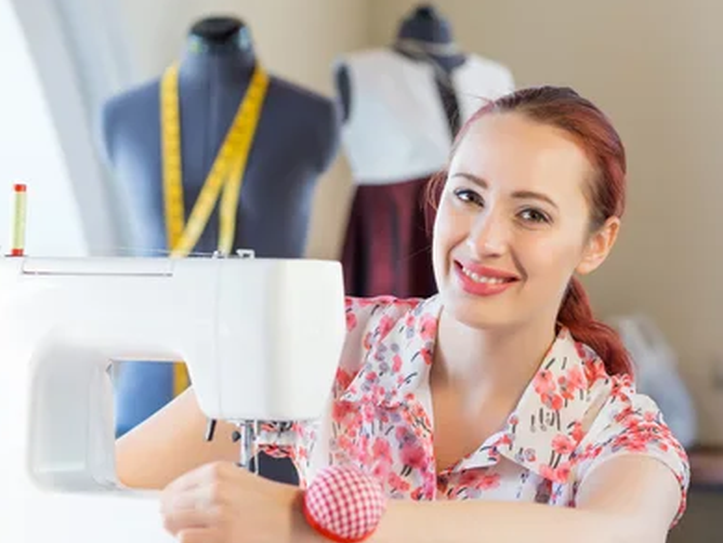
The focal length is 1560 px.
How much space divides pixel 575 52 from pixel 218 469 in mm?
3902

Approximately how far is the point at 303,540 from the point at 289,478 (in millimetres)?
1547

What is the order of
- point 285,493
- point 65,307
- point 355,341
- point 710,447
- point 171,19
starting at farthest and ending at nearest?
point 710,447, point 171,19, point 355,341, point 65,307, point 285,493

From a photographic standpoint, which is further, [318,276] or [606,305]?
[606,305]

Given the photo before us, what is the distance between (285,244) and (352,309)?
1227mm

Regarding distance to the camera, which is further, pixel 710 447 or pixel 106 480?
pixel 710 447

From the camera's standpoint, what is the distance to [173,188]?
3.15 metres

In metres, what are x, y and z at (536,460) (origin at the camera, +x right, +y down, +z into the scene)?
(0.19, 0.20, 1.67)

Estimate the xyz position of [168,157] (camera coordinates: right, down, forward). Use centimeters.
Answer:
(-39, -23, 317)

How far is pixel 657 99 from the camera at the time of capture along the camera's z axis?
489cm

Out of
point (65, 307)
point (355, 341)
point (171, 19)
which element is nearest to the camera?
point (65, 307)

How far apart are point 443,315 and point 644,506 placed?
16.4 inches

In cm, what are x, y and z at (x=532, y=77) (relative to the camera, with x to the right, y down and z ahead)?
(56, -63, 505)

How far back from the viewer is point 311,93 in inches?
128

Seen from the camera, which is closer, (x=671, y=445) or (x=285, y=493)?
(x=285, y=493)

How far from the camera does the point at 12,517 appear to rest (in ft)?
4.93

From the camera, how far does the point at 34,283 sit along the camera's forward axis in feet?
5.03

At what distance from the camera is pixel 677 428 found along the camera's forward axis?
14.9 ft

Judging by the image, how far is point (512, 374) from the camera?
5.77 feet

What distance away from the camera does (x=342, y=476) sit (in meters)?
1.25

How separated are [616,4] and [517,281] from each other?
3.42m

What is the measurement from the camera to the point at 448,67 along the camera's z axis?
3922mm

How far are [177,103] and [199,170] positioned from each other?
0.16 meters
